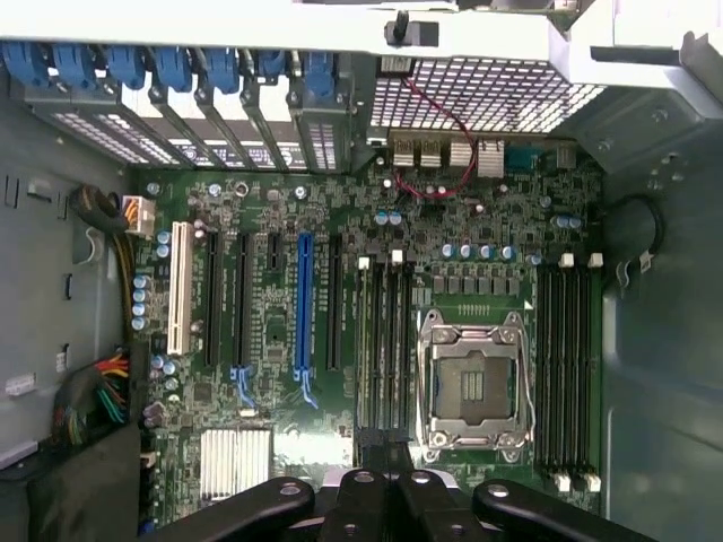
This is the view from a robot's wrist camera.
The width across the CPU socket near (472, 375) works out to 8 centimeters.
